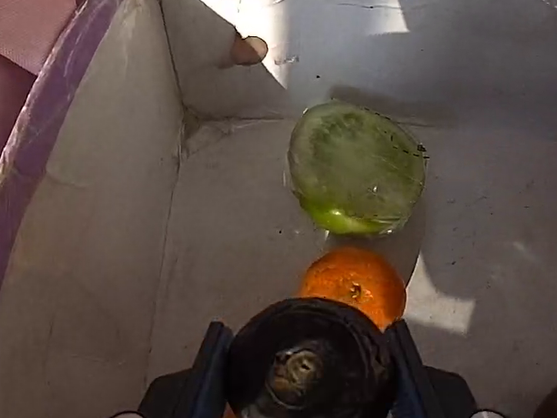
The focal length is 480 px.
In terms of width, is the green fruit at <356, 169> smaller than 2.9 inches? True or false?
True

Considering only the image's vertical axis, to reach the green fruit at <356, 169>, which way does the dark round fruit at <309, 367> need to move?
Up

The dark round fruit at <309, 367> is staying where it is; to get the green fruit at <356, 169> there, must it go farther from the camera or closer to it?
Closer

